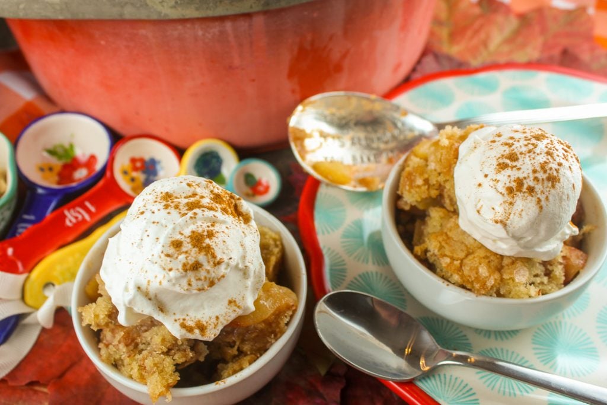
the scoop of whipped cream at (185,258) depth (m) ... 0.283
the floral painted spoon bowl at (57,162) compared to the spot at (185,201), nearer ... spot at (185,201)
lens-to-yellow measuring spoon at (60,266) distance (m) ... 0.356
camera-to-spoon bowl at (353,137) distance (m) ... 0.396
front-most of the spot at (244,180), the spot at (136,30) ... spot at (136,30)
